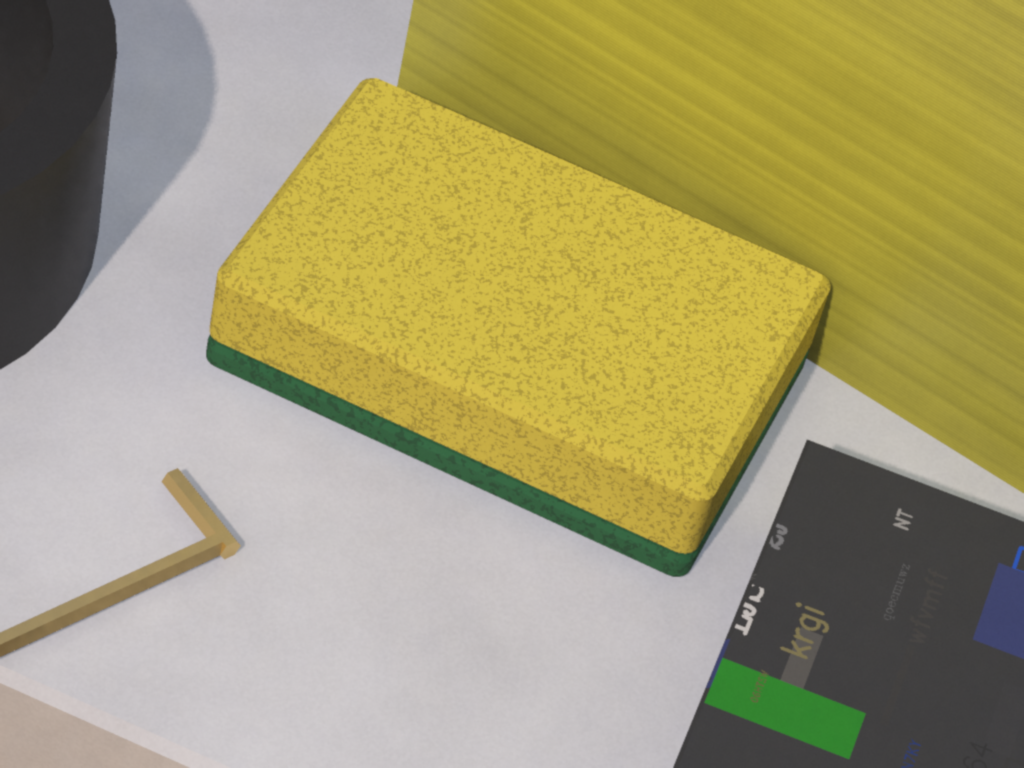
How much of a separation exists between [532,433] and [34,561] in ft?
0.298

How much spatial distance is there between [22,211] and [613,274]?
0.363 feet

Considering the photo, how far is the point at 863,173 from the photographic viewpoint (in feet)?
2.047

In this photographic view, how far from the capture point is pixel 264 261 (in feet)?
2.034

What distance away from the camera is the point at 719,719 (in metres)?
0.567

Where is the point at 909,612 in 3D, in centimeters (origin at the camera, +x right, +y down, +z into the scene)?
(6.9, 4.0, 58.9)

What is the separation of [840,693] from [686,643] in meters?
0.043

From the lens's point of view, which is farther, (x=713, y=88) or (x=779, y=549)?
(x=713, y=88)

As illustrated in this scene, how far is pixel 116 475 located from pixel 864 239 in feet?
0.475

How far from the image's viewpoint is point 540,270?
0.630 m

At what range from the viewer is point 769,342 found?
0.627m

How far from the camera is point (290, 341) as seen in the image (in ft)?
2.033

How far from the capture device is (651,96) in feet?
2.116

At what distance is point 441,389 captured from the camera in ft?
2.004

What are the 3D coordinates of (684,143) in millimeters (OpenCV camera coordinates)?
(33, -46, 647)

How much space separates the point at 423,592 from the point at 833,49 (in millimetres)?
122

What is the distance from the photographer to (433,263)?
62.7cm

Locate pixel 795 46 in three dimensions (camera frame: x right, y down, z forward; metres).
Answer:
(0.051, -0.061, 0.616)

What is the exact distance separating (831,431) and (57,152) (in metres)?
0.158
